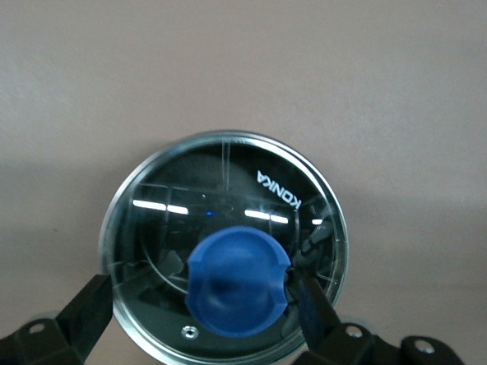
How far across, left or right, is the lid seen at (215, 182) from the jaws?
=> 3 mm right.
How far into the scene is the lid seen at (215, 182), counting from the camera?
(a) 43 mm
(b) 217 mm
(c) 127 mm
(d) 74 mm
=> b
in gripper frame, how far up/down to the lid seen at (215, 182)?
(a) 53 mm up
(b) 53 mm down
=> a
